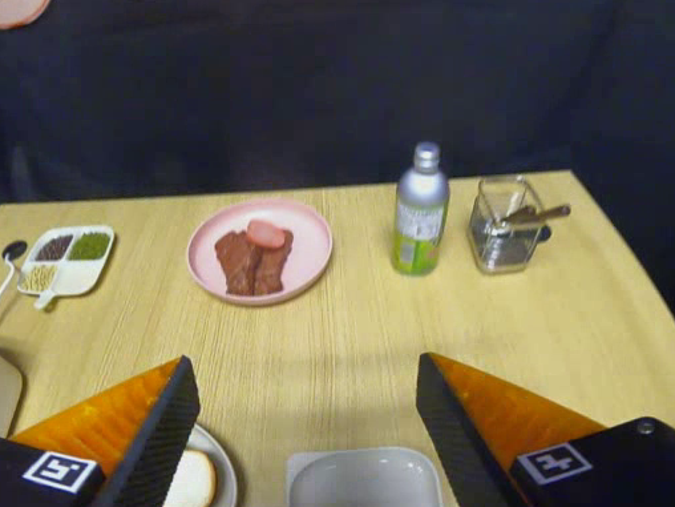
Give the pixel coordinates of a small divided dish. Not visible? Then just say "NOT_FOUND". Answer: column 65, row 261
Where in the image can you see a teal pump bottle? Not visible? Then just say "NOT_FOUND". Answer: NOT_FOUND
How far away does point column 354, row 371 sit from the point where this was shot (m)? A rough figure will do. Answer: Approximately 0.47 m.
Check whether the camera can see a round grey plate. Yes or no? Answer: Yes.
